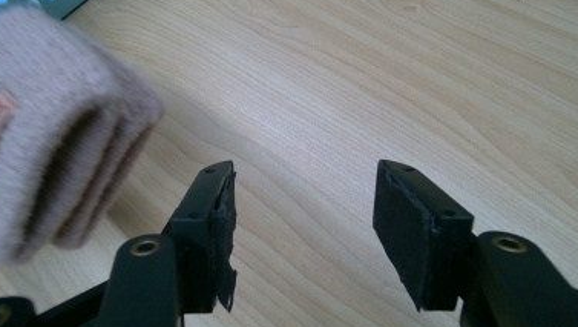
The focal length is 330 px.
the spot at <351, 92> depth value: 22 cm.
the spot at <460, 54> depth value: 23 cm.
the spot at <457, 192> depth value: 19 cm.
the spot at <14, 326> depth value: 5 cm.
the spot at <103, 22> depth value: 27 cm.
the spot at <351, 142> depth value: 21 cm.
